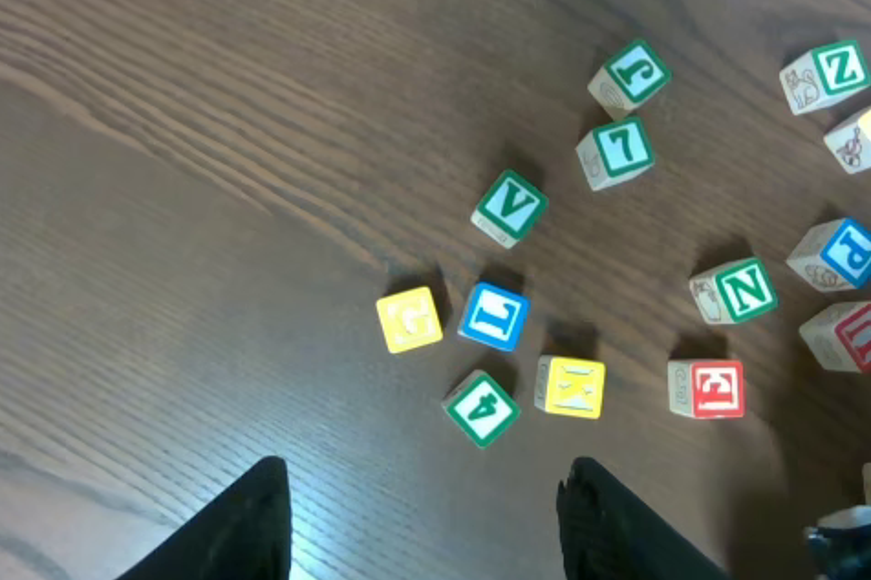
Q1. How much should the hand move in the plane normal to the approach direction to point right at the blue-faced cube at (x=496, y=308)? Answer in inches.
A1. Right by 1.6 in, down by 3.3 in.

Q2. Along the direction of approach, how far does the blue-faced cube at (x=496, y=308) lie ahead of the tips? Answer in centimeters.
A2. 21.4 cm.

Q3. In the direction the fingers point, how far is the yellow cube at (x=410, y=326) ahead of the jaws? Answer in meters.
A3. 0.207 m.

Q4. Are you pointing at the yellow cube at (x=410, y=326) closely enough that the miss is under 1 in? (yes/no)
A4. No.

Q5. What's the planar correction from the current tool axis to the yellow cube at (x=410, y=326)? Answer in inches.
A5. Left by 0.2 in, down by 3.6 in.

